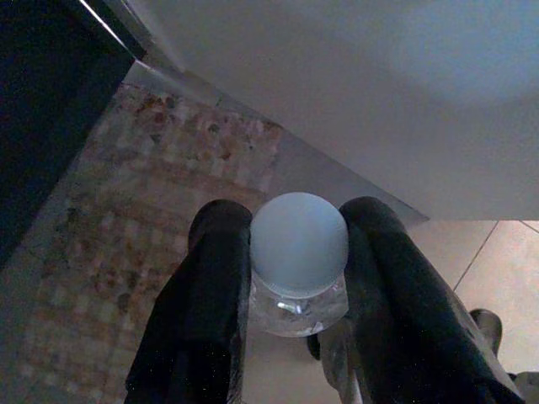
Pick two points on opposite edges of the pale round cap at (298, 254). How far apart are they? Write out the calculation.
Actual size ≈ 2.8 cm
Edge pixels: (298, 193), (298, 297)
Size in the image = 297 − 193 = 104 px
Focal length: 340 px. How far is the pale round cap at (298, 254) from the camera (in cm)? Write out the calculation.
Depth = focal length × actual size / size in the image = 340 × 2.8 / 104 = 9.2 cm
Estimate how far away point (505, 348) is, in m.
0.62
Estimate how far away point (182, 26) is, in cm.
45.0
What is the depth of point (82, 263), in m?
0.68
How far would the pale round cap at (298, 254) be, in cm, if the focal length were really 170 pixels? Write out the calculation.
Depth = focal length × actual size / size in the image = 170 × 2.8 / 104 = 4.6 cm
